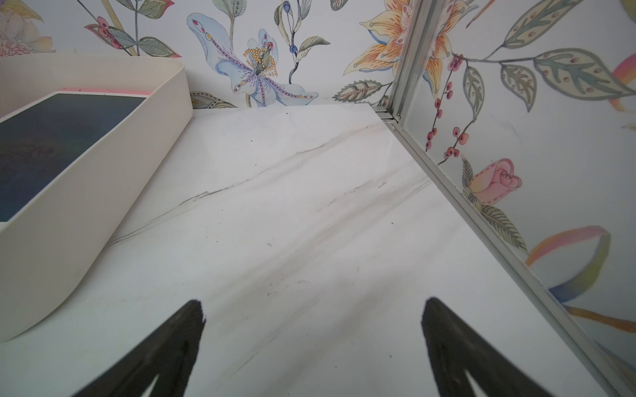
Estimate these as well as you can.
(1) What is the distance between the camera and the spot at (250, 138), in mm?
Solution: roughly 349 mm
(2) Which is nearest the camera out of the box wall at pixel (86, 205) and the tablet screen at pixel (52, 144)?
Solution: the box wall
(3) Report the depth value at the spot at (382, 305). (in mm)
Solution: roughly 185 mm
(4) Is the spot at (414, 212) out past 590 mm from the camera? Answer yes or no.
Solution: no
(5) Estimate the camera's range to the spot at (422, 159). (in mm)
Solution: roughly 394 mm
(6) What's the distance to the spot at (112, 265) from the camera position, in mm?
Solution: roughly 194 mm
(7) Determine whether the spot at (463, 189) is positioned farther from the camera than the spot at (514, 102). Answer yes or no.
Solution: yes
